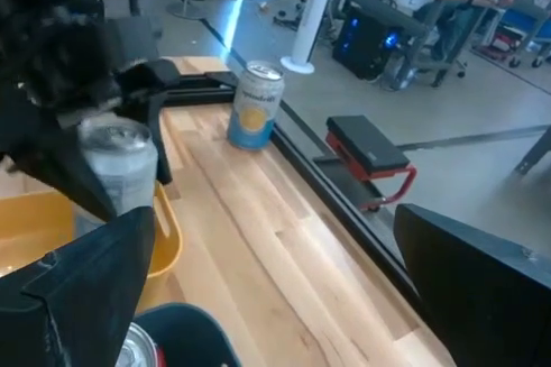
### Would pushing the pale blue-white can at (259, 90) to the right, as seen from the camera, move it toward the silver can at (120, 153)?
no

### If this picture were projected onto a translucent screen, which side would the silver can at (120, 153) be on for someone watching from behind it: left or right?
right

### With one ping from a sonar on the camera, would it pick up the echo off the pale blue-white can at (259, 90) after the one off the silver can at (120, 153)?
yes

